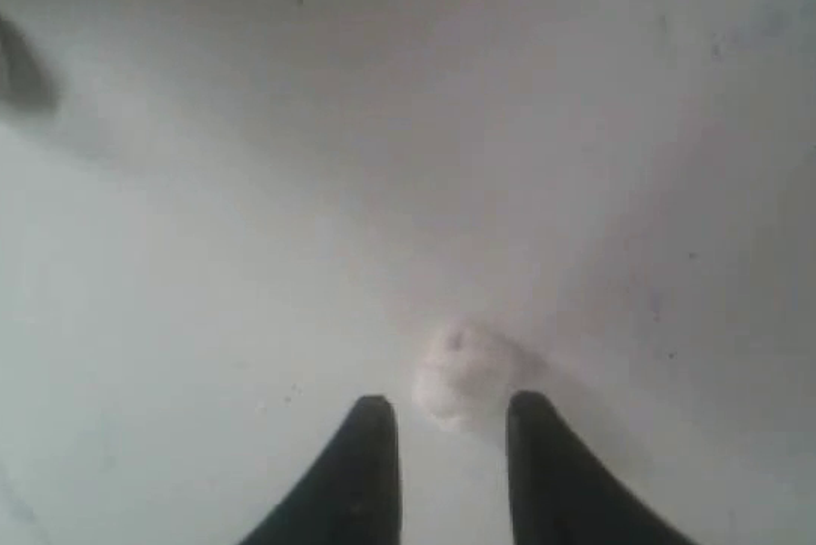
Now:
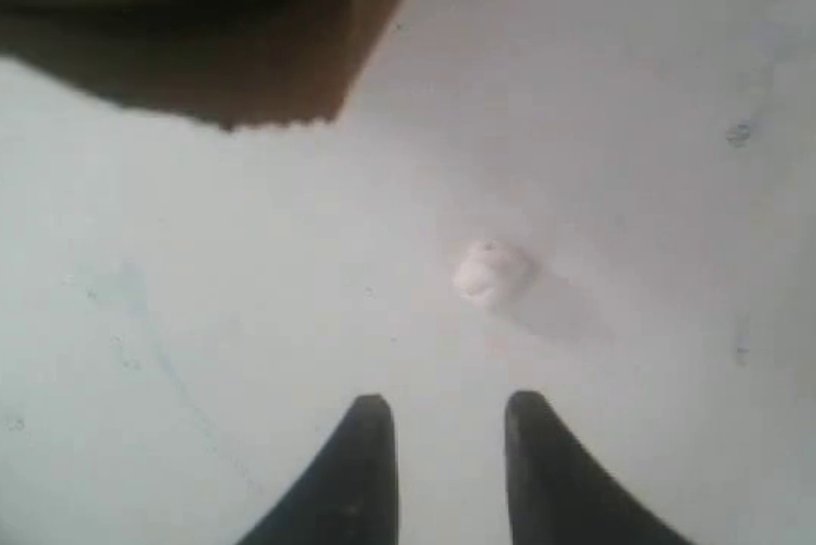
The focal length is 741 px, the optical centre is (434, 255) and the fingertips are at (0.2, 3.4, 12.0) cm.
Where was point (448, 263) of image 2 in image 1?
[403, 362]
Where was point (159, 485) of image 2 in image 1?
out of view
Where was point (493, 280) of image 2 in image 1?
[465, 401]
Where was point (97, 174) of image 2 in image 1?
out of view
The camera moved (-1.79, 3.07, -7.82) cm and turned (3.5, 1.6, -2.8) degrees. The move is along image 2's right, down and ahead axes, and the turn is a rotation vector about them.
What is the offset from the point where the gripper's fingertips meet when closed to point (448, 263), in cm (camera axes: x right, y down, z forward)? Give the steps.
Same point in image 1: (403, 362)
Lens distortion: small
Corrected for the turn = (403, 362) rotated by (-3.5, -1.6, 2.8) degrees = (375, 407)
Parallax in y = 407 − 263 = 144 px
Pixels from centre = 407 − 255 = 152 px
Depth = (focal length × move down − pixels from centre × move ahead) / parallax = (741 × 3.07 − 152 × (-7.82)) / 144 = (2274.87 − (-1188.64)) / 144 = 3463.51 / 144 = 24.1 cm
Right of the camera = (x − centre x) × depth / focal length = (448 − 434) × 24.1 / 741 = 0.5 cm
Down from the camera = (y − centre y) × depth / focal length = (263 − 255) × 24.1 / 741 = 0.3 cm
Offset = (right, down, depth) − fingertips = (0.5, 0.3, 24.1) − (0.2, 3.4, 12.0) = (0.3, -3.1, 12.1) cm
Is that point where the fingertips would close? no
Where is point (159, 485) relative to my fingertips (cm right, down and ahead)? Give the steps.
Same point in image 1: out of view, so can't triangulate
Estimated depth ≈ 26.4 cm
Right of the camera = (x − centre x) × depth / focal length = (159 − 434) × 26.4 / 741 = -9.8 cm
Down from the camera = (y − centre y) × depth / focal length = (485 − 255) × 26.4 / 741 = 8.2 cm
Offset = (right, down, depth) − fingertips = (-9.8, 8.2, 26.4) − (0.2, 3.4, 12.0) = (-10.0, 4.8, 14.4) cm
Is that point where the fingertips would close? no
